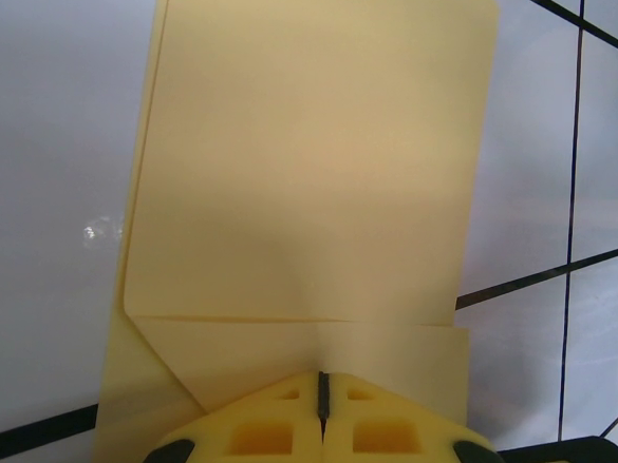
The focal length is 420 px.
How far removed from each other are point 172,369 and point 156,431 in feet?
0.037

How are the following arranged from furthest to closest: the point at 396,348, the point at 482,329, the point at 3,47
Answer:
the point at 482,329 > the point at 396,348 > the point at 3,47

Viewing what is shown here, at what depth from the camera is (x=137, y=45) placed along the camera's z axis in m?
0.068

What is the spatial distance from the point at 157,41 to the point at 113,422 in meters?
0.064

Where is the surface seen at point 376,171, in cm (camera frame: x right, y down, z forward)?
(1.6, -1.5, 10.2)

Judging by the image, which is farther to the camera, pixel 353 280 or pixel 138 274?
pixel 353 280

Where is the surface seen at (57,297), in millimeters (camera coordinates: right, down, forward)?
(-38, 10, 63)

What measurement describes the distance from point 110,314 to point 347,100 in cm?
6.5

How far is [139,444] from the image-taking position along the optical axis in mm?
71

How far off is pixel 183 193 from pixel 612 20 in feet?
0.699

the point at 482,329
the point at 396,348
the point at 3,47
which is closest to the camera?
the point at 3,47

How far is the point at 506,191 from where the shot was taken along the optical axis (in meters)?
0.140

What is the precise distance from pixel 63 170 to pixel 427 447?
0.225ft

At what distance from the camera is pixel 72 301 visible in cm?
6.4

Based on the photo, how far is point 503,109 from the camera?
0.443ft

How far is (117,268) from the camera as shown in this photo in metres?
0.068

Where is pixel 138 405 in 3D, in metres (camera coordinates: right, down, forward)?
(-0.029, 0.030, 0.071)

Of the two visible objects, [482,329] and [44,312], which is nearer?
[44,312]

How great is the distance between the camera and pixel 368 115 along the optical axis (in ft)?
0.325

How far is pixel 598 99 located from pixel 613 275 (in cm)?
9.1

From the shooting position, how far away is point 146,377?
71 mm

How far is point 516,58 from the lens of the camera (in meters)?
0.138
